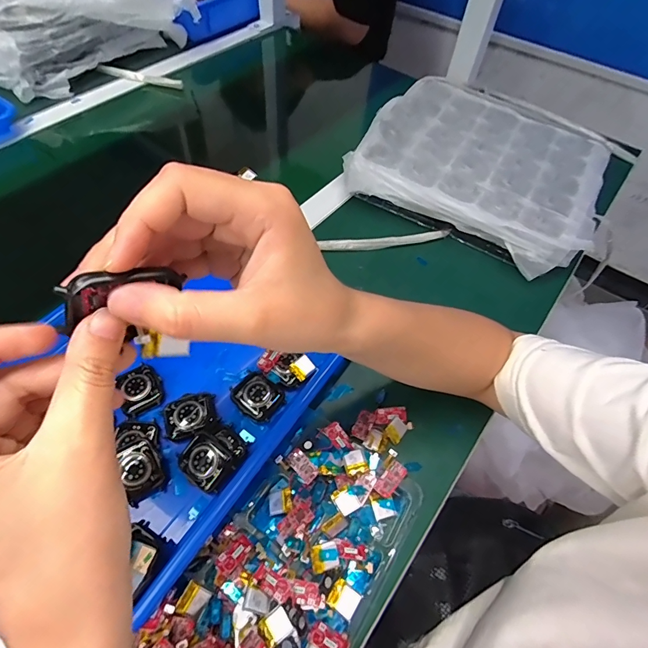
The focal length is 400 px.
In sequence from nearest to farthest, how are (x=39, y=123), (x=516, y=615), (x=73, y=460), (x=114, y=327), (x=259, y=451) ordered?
1. (x=73, y=460)
2. (x=114, y=327)
3. (x=516, y=615)
4. (x=259, y=451)
5. (x=39, y=123)

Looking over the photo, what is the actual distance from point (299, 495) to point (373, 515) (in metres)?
0.064

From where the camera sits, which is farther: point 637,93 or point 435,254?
point 637,93

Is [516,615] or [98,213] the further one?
[98,213]

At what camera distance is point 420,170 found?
0.490m

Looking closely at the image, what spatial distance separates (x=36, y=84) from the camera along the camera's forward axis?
0.614 meters

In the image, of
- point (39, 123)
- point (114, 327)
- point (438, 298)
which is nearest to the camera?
point (114, 327)

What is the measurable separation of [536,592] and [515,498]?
475 mm

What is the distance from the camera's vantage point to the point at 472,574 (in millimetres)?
410

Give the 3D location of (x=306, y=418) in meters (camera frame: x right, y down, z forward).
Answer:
(-0.015, 0.085, 0.359)

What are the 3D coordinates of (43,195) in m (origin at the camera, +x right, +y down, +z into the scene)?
(-0.607, -0.278, 0.863)

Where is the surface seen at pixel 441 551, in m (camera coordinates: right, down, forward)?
(0.123, 0.237, 0.417)

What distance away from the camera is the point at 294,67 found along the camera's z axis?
3.414 feet

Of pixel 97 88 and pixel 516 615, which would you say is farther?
pixel 97 88

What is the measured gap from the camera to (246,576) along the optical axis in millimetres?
294

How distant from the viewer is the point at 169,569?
0.278 meters

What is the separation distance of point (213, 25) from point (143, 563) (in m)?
0.847

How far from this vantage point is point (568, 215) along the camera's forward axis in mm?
460

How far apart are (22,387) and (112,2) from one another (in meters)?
0.714

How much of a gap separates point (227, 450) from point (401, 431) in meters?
0.155

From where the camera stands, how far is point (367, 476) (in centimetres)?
33.4

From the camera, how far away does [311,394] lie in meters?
0.364

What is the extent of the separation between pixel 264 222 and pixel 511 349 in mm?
241
